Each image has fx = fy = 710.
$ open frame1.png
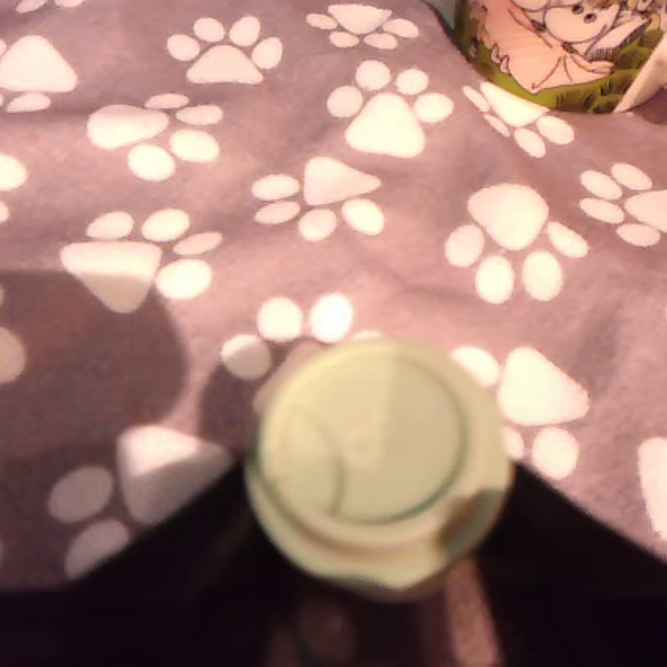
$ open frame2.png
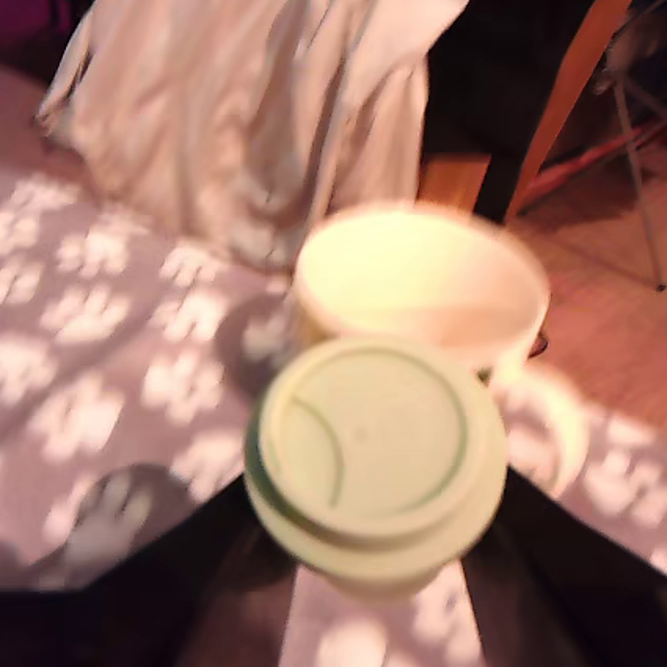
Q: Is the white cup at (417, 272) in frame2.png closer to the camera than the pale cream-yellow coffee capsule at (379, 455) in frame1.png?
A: No
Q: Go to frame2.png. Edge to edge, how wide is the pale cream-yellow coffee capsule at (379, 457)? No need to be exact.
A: 0.03 metres
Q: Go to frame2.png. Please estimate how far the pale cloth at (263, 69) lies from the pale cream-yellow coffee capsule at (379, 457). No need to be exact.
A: 0.44 metres
